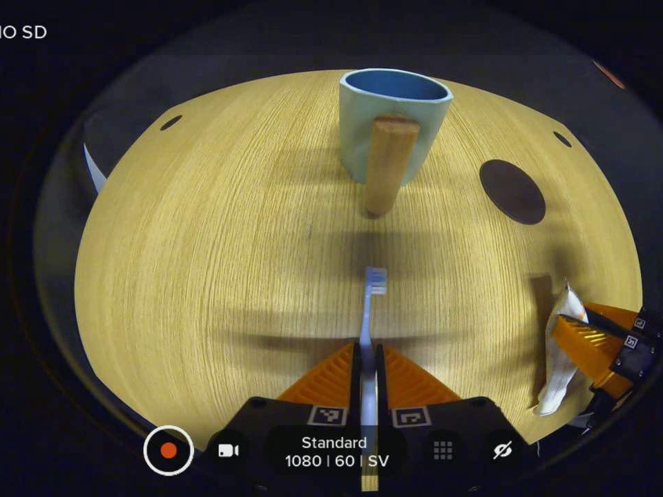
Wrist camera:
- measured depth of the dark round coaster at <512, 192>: 17.0 cm.
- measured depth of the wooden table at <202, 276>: 16.6 cm.
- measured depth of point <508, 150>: 19.3 cm.
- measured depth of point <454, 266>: 14.9 cm.
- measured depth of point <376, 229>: 16.6 cm.
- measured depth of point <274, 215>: 17.8 cm.
